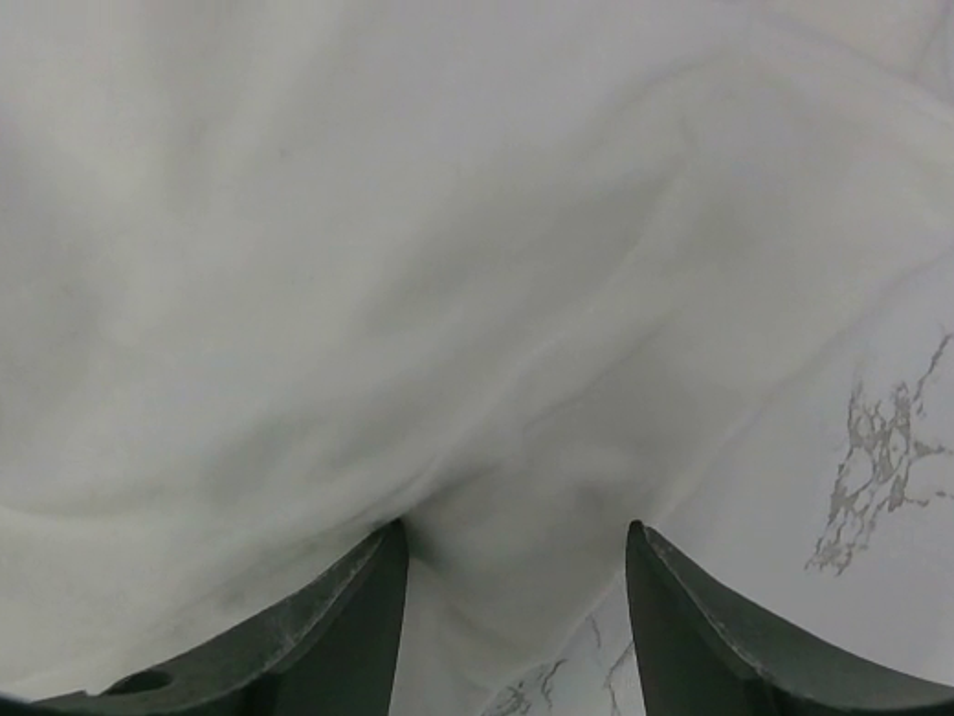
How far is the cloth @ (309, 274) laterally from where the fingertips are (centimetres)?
left by 4.1
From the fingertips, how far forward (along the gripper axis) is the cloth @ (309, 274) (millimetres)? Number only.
39
